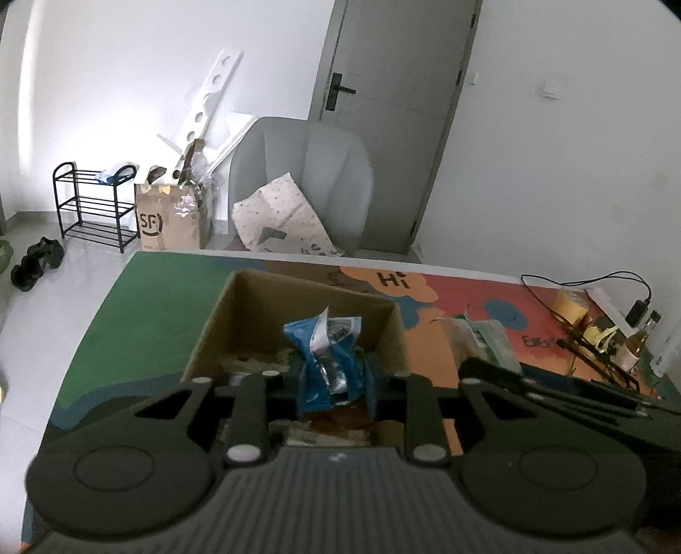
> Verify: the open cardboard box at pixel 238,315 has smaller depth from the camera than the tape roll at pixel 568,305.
Yes.
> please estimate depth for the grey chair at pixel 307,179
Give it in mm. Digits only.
1032
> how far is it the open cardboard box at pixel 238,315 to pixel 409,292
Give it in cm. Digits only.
30.0
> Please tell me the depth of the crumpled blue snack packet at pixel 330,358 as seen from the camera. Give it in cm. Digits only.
14.1
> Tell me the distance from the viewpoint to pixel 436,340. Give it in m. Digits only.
0.422
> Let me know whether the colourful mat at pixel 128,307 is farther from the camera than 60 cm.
No.
